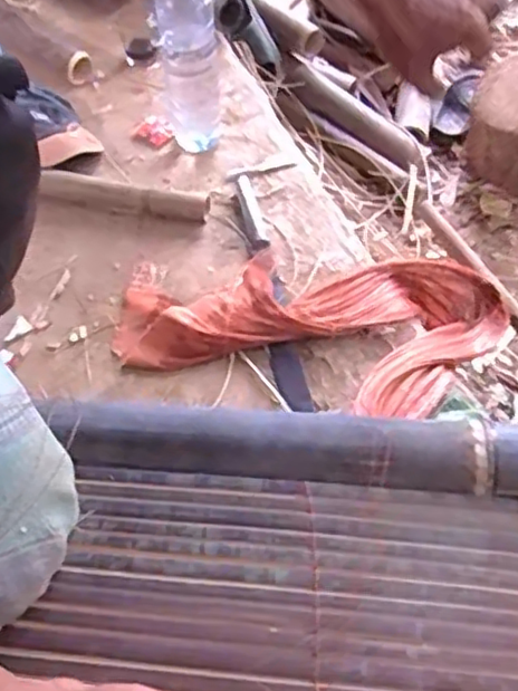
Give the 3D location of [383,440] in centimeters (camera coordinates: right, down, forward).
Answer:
(9.0, 6.9, 51.0)

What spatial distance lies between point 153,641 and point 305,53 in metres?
1.391

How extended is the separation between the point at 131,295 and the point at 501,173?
35.14 inches

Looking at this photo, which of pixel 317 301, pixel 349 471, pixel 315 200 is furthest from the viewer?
pixel 315 200

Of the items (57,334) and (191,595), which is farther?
(57,334)

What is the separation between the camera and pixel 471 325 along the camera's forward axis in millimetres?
1052

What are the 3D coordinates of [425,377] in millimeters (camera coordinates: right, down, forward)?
(229, 45, 968)

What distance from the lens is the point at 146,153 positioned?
125.2cm

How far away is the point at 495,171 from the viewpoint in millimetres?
1527

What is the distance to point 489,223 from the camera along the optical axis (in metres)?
1.468

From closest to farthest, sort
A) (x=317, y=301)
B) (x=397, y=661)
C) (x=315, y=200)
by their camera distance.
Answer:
1. (x=397, y=661)
2. (x=317, y=301)
3. (x=315, y=200)

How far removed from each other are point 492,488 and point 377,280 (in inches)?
24.36

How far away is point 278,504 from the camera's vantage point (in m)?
0.496

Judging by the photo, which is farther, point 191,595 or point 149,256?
point 149,256

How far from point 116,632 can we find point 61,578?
0.174ft

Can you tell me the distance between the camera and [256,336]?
99.4 centimetres

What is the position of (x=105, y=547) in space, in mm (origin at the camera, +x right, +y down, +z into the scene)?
(-105, 138, 482)

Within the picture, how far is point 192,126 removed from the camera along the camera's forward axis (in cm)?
118.9

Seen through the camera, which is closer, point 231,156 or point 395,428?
point 395,428

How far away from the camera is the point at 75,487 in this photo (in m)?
0.501

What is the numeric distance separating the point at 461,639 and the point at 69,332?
749 mm

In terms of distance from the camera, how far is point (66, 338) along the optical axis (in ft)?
3.399

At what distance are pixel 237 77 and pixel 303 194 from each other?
0.351 m
